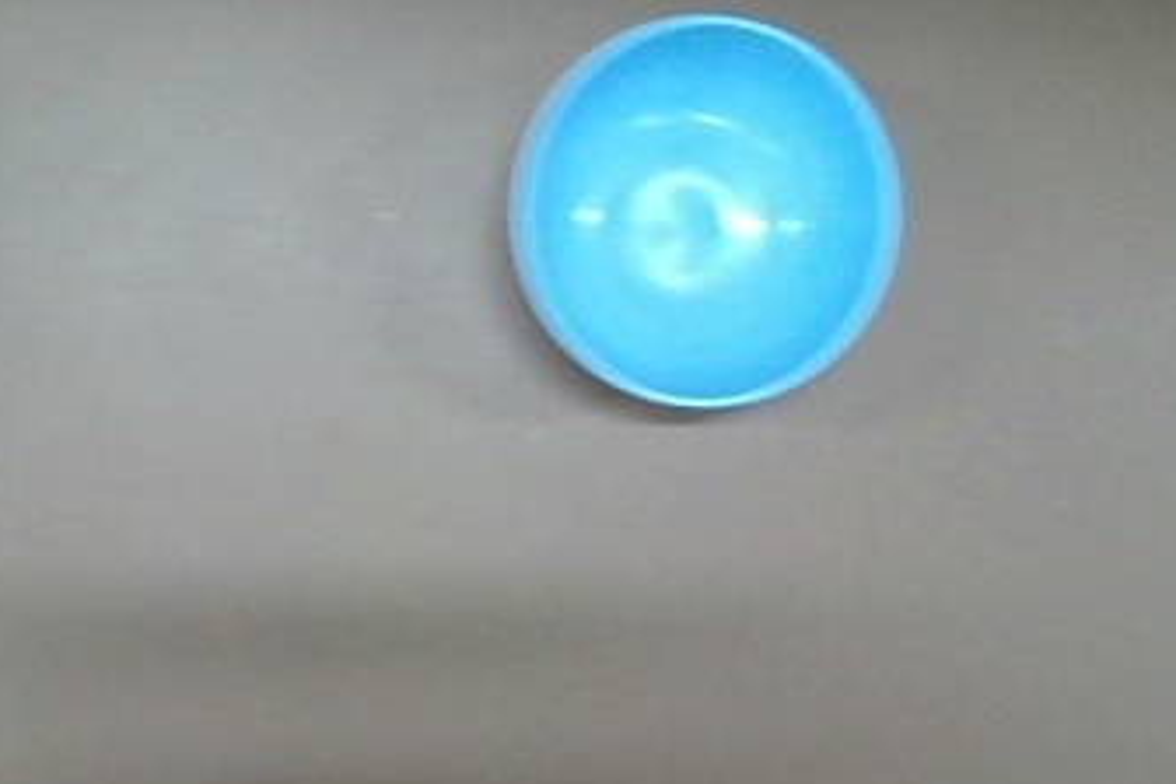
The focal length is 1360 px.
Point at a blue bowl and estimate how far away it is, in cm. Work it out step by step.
Pixel: (708, 169)
Opposite edges: (707, 15), (707, 407)
Span in pixels = 407 - 15 = 392 px
Real span: about 13.6 cm
Depth = focal length * real span / span in pixels = 1360 * 13.6 / 392 = 47.2 cm
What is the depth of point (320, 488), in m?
0.529
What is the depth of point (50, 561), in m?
0.525
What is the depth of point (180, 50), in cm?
50.6
